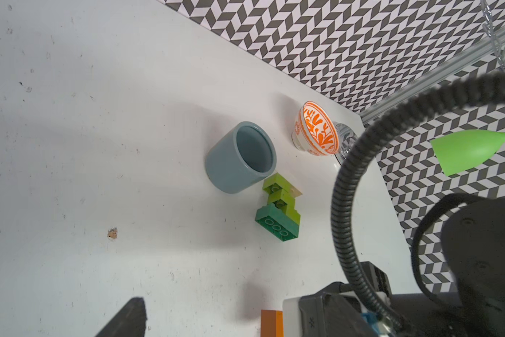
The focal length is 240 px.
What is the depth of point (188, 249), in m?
0.297
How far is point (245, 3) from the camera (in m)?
0.478
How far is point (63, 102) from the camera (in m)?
0.273
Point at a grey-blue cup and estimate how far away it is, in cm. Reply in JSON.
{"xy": [231, 162], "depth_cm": 31.4}
